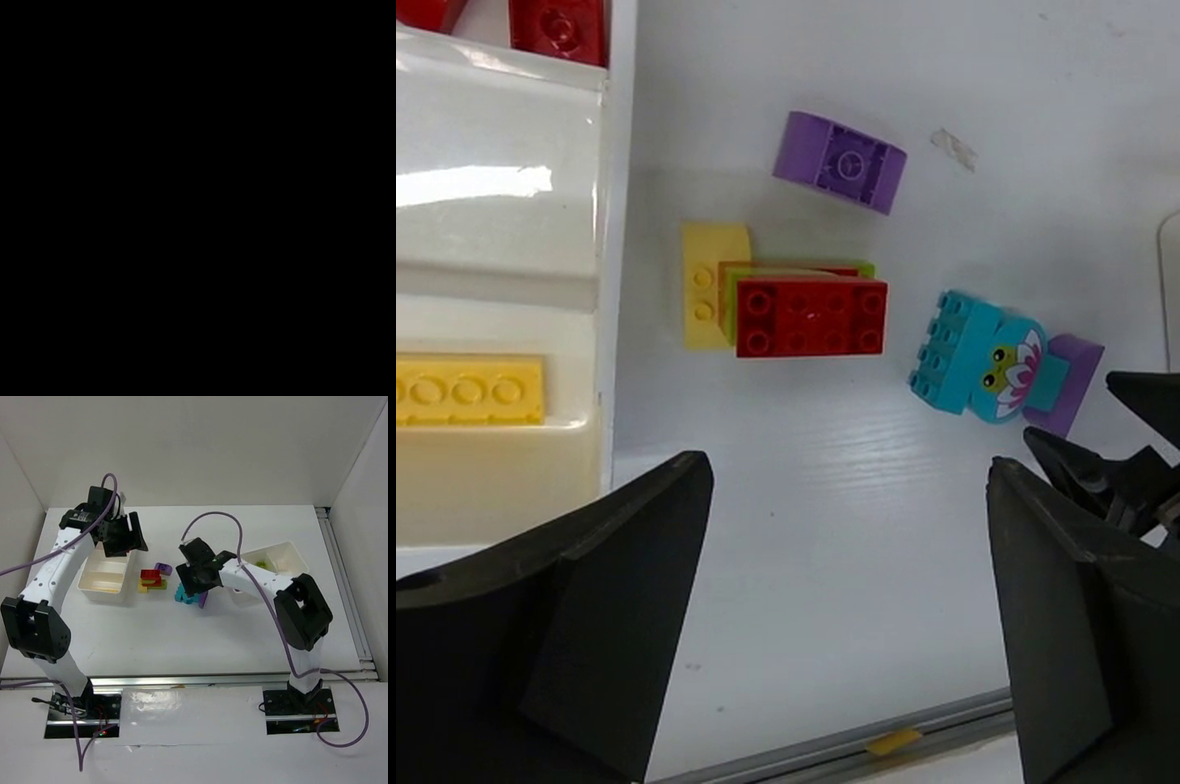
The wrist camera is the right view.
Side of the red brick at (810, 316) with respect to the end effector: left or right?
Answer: left
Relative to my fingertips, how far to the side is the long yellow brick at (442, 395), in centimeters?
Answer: left by 18.5 centimeters
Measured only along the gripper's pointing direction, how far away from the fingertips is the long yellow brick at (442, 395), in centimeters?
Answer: 9.8 centimeters
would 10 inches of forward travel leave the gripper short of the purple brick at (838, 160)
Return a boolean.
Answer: false
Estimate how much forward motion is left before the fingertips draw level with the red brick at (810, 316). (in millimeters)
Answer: 112 millimeters
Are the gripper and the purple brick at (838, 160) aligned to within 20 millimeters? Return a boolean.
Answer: false
